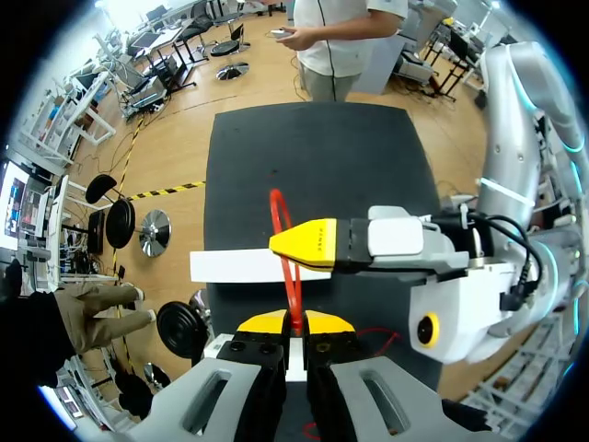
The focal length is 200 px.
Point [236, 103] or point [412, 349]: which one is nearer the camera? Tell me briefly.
point [412, 349]

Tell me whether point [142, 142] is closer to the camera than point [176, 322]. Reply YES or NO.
NO

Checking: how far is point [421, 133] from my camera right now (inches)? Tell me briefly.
Roughly 56.3 inches.

